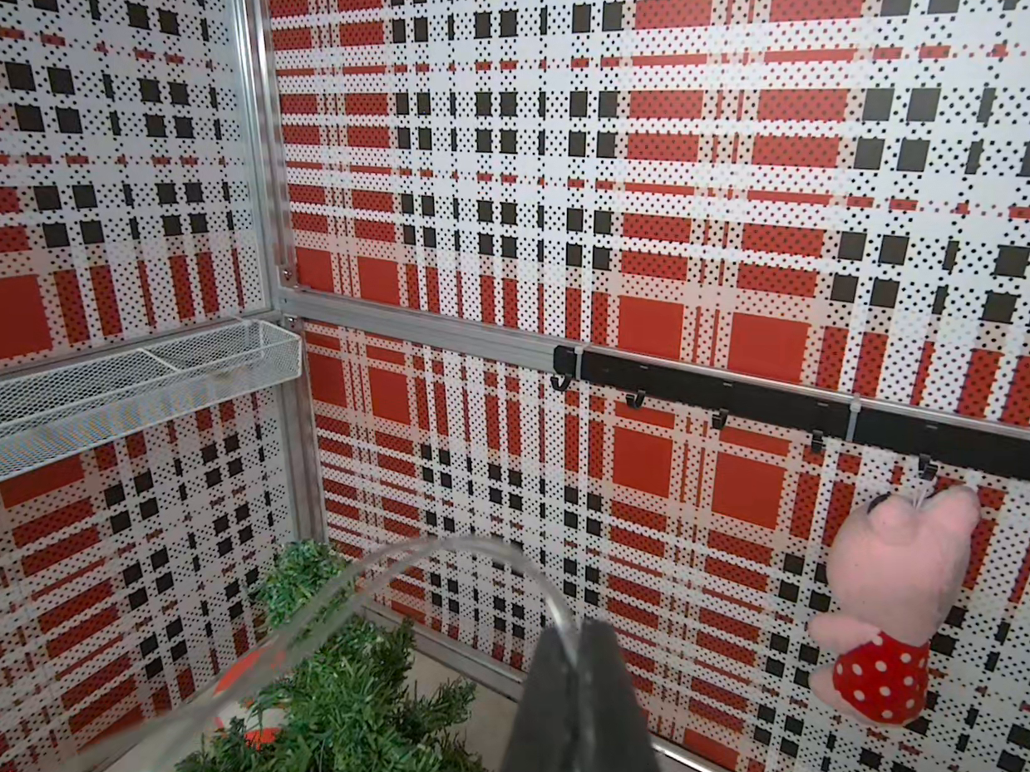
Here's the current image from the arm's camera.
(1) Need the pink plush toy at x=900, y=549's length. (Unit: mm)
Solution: 181
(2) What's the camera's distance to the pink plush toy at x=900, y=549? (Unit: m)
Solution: 0.431
